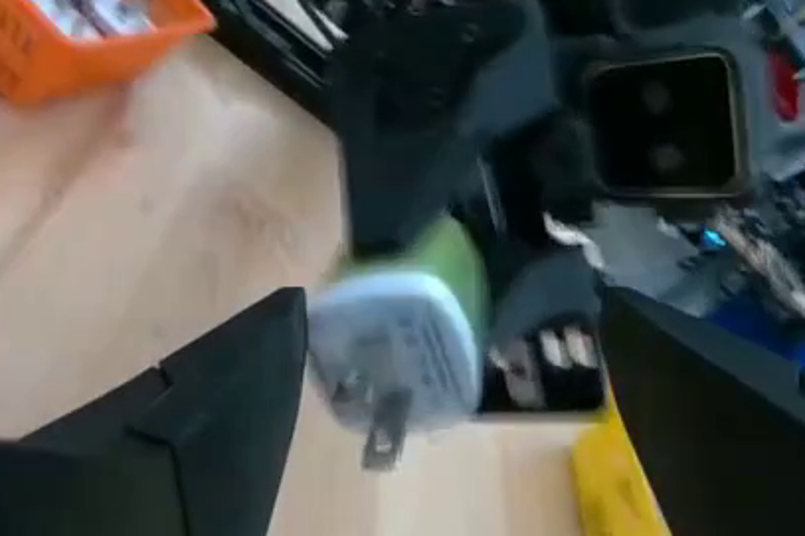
Prompt: What planar nudge makes the fingers point straight at the green-and-white plug-in charger at (398, 317)? I need it in centimeters. A rough figure will do. Digits only. Use signs: + is right and up.
Response: (-1, 0)

